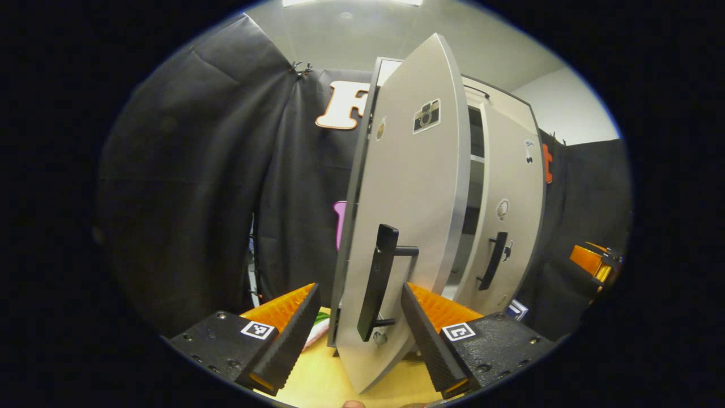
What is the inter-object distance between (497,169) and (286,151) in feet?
2.503

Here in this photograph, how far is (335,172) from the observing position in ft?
2.346

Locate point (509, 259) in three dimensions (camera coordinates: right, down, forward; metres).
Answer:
(0.241, 0.099, 0.210)

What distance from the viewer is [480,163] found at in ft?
1.266

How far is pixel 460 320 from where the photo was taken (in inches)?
2.70

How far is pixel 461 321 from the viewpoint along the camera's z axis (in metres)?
0.068

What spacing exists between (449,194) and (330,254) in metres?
0.700

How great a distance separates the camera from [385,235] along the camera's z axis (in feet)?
0.430

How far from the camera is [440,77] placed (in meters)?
0.116

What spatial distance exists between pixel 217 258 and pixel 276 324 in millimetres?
592

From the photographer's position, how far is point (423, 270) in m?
0.119

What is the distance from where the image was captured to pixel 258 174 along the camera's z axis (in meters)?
0.627

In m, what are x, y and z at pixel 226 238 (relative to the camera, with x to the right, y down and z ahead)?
(-0.468, 0.125, 0.491)

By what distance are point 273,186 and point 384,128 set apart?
58.8cm

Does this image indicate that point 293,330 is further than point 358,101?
No

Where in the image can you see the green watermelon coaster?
(318, 323)

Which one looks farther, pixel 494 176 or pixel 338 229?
pixel 338 229

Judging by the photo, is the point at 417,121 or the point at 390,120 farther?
the point at 390,120
